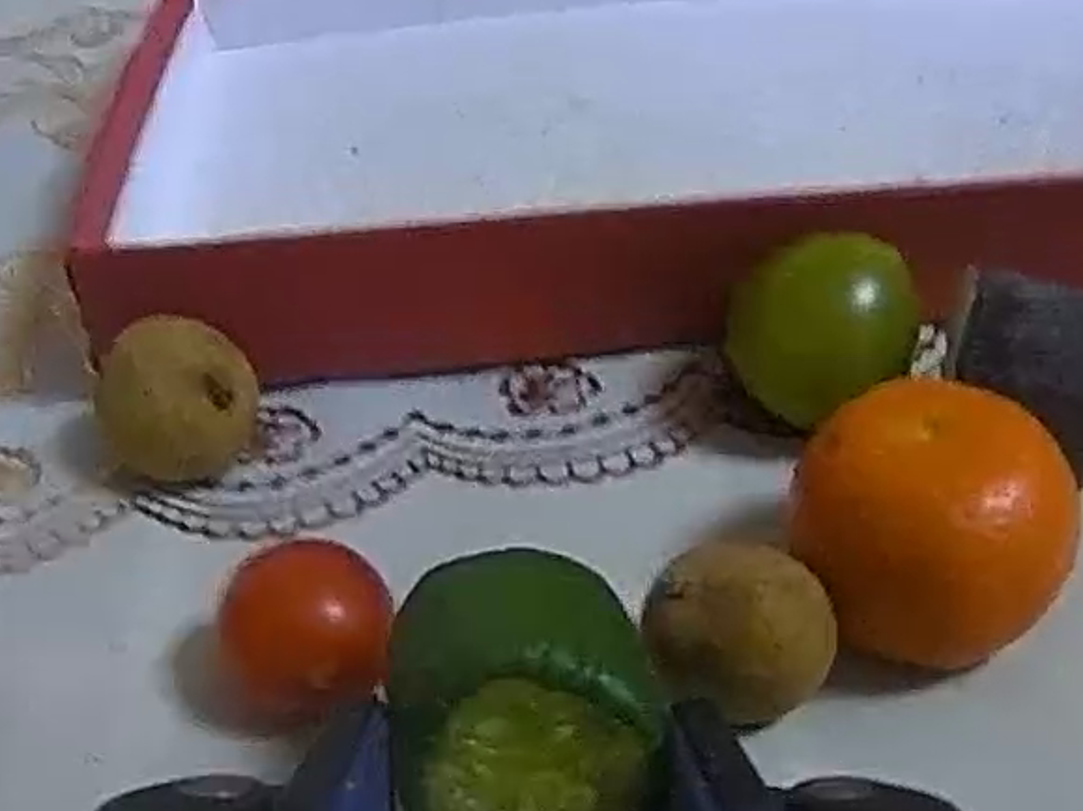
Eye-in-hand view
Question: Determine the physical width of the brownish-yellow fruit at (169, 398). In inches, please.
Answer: 1.2 in

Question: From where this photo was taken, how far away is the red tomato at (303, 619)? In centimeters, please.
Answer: 19.0 cm

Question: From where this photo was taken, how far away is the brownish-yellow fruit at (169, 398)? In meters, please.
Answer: 0.235 m

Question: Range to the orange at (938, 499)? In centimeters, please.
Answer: 18.7 cm

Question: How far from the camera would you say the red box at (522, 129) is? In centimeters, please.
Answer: 34.9 cm

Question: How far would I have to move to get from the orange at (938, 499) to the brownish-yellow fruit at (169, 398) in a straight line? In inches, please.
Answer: 5.1 in

